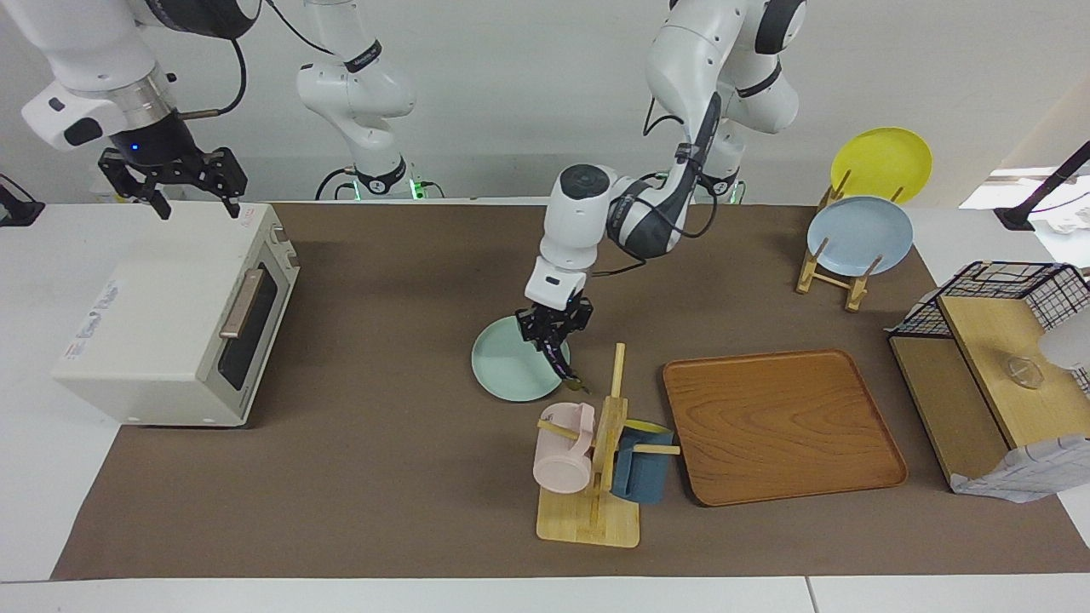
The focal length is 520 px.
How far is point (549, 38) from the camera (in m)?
1.543
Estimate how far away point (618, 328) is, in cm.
105.0
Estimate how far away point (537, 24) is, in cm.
150.5
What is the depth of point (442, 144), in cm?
183.6
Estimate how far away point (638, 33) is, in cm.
153.9
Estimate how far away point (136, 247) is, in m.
0.874
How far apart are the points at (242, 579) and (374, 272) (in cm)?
59.3
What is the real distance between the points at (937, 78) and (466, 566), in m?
2.012
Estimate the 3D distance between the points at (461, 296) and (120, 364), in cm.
56.0
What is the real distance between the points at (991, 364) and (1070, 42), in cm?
151.0
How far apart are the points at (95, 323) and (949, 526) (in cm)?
136.2
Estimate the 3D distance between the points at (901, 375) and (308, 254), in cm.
122.7
